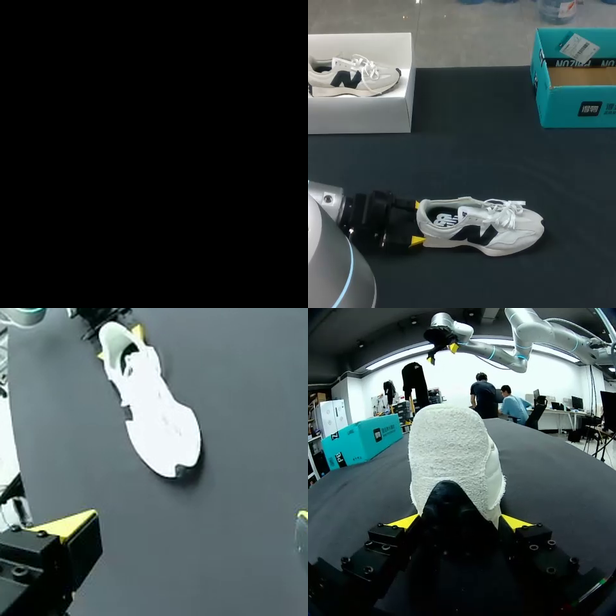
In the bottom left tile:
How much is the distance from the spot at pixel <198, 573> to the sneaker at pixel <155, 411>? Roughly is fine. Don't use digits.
twenty-six centimetres
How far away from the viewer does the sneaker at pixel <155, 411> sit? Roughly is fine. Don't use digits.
forty-three centimetres
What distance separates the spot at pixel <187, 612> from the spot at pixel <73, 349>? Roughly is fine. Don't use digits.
sixty-two centimetres
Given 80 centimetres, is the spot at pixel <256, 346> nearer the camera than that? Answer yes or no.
yes
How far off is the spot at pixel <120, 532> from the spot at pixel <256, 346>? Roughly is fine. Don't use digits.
forty-two centimetres
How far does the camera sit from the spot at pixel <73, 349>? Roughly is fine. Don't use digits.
sixty-three centimetres
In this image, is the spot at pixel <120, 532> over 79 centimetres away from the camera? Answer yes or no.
no
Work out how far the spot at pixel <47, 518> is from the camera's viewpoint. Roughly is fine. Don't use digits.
fifty-two centimetres
